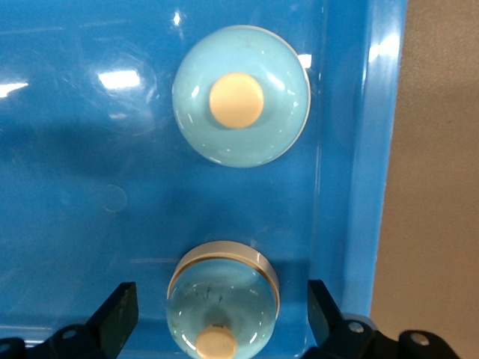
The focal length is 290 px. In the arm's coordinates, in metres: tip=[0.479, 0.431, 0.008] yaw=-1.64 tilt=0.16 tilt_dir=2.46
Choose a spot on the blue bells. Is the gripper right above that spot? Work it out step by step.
Blue bells: pixel (242, 93)
Where the gripper would land: (222, 286)
Error right in the picture ≈ 0.015 m
Error up in the picture ≈ 0.103 m
Picture right, in the arm's axes = (cos(yaw), sin(yaw)) = (cos(-1.64), sin(-1.64)) = (-0.069, -0.998)
Picture up, in the arm's axes = (-sin(yaw), cos(yaw)) = (0.998, -0.069)
Move = error right · picture right + error up · picture up = 0.015 · (-0.069, -0.998) + 0.103 · (0.998, -0.069) = (0.102, -0.022) m
Target = tip + move = (0.479, 0.431) + (0.102, -0.022) = (0.581, 0.409) m
Distance to move = √(0.102² + (-0.022)²) = 0.104 m
Lined up (within 0.02 m)? 0.104 ≥ 0.02, so no
